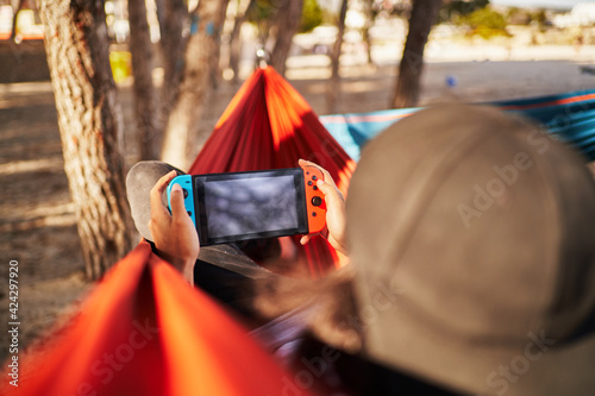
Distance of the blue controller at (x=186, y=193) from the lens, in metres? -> 1.078 m
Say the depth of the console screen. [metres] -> 1.139 m
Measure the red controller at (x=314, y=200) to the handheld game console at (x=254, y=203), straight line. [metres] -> 0.093 m
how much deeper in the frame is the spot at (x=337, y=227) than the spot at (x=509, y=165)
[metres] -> 0.472 m
